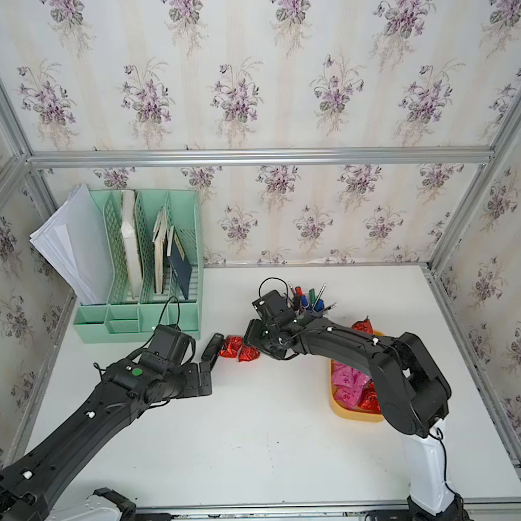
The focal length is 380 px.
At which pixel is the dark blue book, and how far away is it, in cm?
(179, 263), 111.5 cm
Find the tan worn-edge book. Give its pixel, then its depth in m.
(158, 238), 1.000 m
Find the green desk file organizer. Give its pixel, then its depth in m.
(153, 243), 0.999 m
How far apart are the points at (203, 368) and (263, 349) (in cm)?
18.6
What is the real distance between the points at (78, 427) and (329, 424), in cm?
62.0
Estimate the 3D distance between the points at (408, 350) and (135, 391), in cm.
40.6
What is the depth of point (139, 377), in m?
0.563
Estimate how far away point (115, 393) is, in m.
0.534
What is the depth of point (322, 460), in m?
0.844
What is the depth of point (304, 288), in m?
0.989
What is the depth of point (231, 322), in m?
1.097
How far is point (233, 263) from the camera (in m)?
1.273
